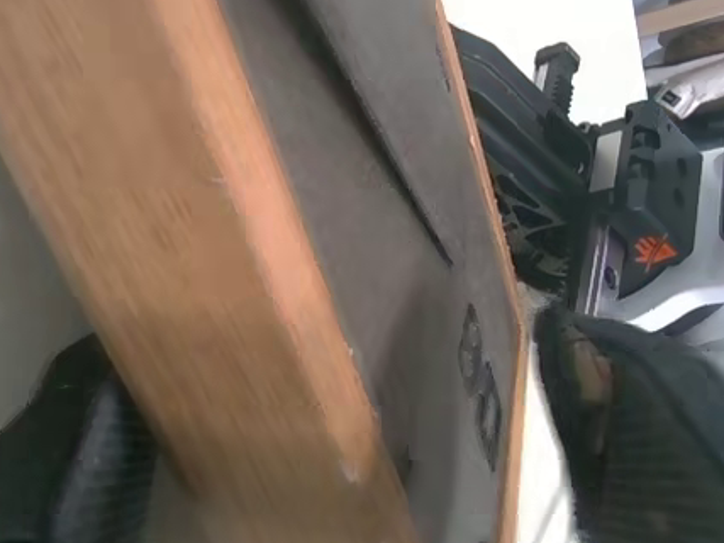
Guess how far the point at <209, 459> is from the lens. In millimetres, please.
72mm.
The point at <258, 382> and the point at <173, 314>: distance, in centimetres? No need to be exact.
1cm.
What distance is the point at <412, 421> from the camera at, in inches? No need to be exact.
3in.
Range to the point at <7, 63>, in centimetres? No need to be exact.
6cm.
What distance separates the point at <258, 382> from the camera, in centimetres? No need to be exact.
7cm.
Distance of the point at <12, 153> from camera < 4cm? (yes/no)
No.
